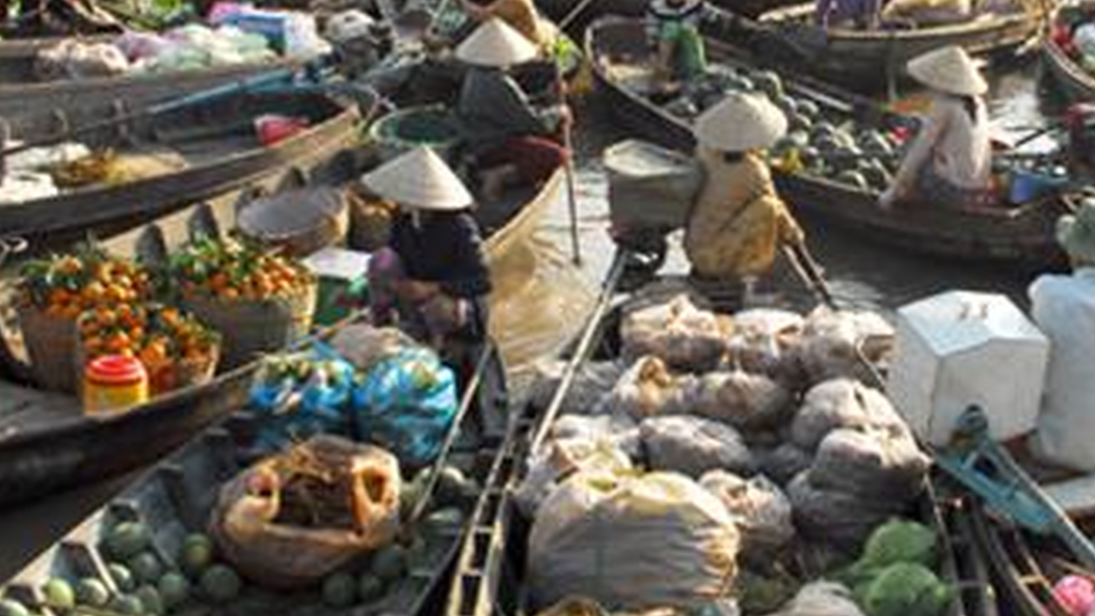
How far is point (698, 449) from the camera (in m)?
5.82
